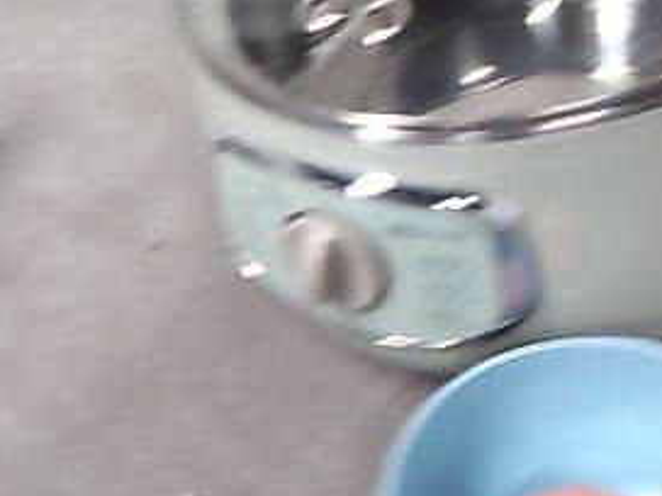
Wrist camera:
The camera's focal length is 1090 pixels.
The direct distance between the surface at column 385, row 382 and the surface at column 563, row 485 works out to 86 mm.
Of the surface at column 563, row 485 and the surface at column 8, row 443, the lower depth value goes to the surface at column 563, row 485.
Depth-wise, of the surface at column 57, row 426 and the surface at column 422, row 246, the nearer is the surface at column 422, row 246.
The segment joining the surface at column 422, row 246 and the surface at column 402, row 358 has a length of 67 mm.
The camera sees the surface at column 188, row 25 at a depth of 395 mm.
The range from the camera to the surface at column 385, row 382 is 439 mm.
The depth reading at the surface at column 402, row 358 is 403 mm.
